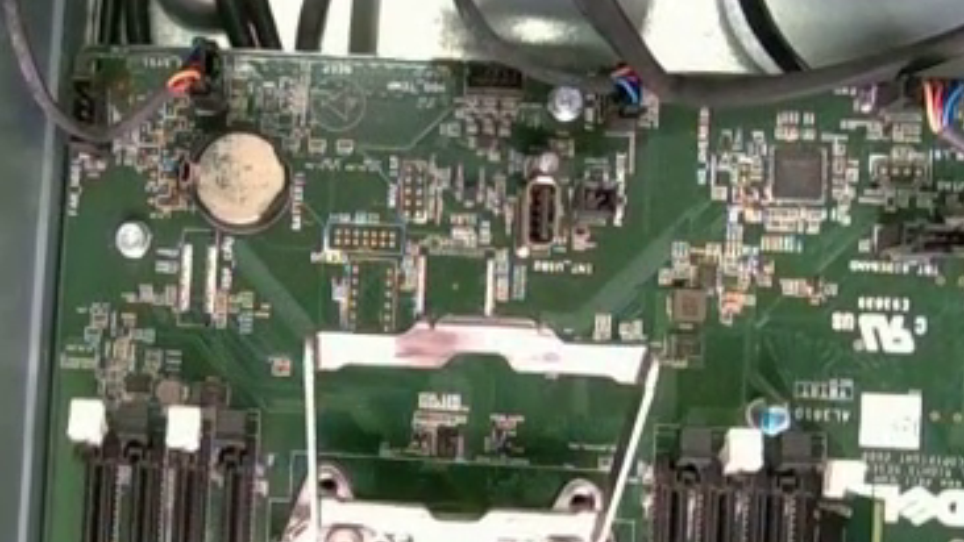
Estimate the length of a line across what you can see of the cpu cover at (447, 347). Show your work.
Physical size: about 7.1 cm
Edge pixels: (320, 341), (643, 357)
Size in the image = sqrt((643 - 320)^2 + (357 - 341)^2) = 323 px
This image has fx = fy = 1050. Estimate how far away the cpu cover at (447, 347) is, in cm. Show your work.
Depth = focal length * physical size / size in the image = 1050 * 7.1 / 323 = 23.1 cm
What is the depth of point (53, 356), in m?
0.235
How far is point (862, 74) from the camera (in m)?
0.221
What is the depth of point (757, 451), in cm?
21.0
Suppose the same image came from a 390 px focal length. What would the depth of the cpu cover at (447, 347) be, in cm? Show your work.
Depth = focal length * physical size / size in the image = 390 * 7.1 / 323 = 8.6 cm
